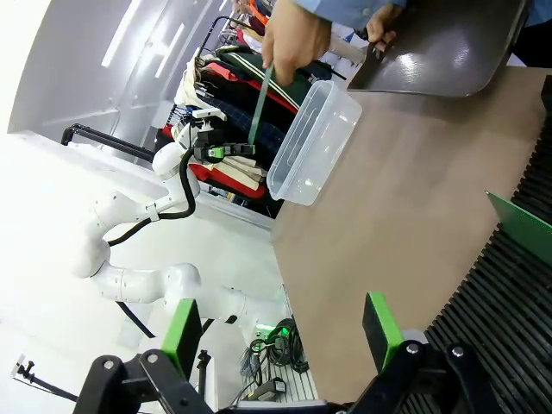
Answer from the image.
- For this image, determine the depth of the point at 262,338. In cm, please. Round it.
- Maybe 95cm.
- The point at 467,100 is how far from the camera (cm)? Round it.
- Roughly 39cm from the viewpoint.
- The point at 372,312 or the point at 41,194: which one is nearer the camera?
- Closer: the point at 372,312
